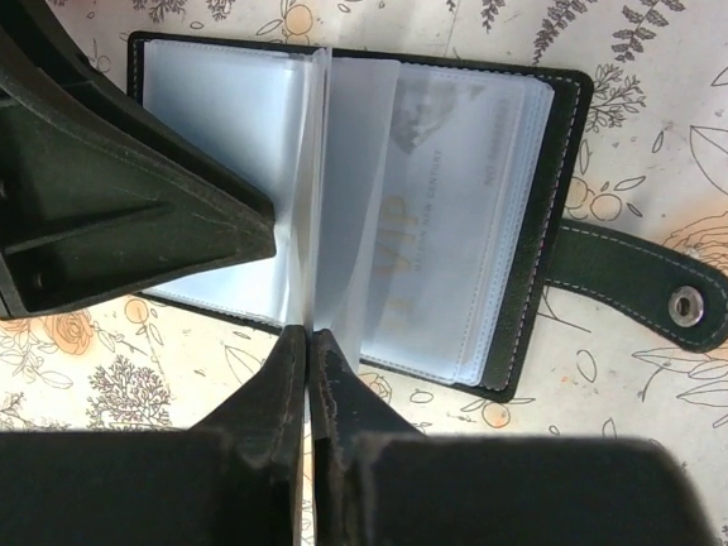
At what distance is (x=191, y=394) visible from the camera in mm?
228

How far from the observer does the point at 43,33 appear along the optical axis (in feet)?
0.500

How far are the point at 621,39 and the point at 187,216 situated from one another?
135 millimetres

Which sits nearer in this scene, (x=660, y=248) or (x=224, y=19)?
(x=660, y=248)

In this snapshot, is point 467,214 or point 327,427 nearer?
point 327,427

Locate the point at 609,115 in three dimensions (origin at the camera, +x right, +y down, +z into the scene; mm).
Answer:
(70, -45, 163)

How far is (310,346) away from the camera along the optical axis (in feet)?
0.412

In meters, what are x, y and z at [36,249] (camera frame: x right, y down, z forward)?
(-0.099, -0.007, 0.155)

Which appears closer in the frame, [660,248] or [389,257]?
[660,248]

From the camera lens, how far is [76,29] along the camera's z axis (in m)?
0.210

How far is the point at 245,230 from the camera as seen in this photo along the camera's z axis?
0.172m

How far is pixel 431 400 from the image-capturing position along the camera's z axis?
196mm

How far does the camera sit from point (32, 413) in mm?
262

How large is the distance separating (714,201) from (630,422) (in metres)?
0.070

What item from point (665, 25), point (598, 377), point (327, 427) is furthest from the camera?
point (598, 377)

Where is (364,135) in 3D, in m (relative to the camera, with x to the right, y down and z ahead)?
(0.000, -0.045, 0.182)

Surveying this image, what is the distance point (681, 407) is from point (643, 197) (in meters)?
0.065

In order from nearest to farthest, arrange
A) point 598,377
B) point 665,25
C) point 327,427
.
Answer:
point 327,427 < point 665,25 < point 598,377

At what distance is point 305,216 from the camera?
0.610 feet

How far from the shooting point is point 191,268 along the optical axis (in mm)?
173

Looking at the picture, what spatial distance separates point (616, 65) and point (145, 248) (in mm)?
149

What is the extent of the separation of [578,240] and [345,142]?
0.260ft

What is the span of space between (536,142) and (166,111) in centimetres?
13.1
